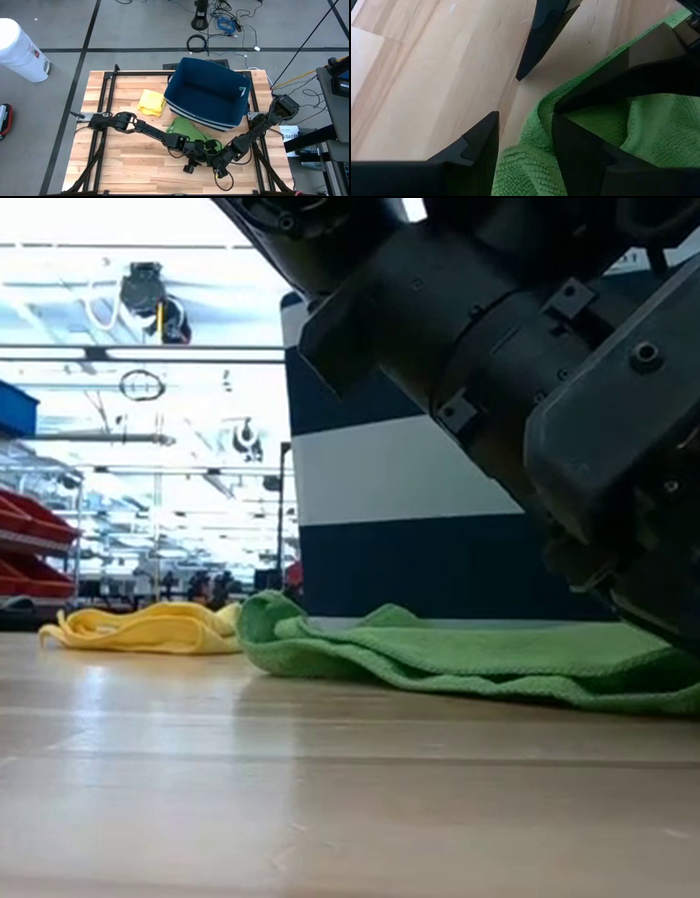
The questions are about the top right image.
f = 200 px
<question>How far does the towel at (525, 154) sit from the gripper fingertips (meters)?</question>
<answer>~0.019 m.</answer>
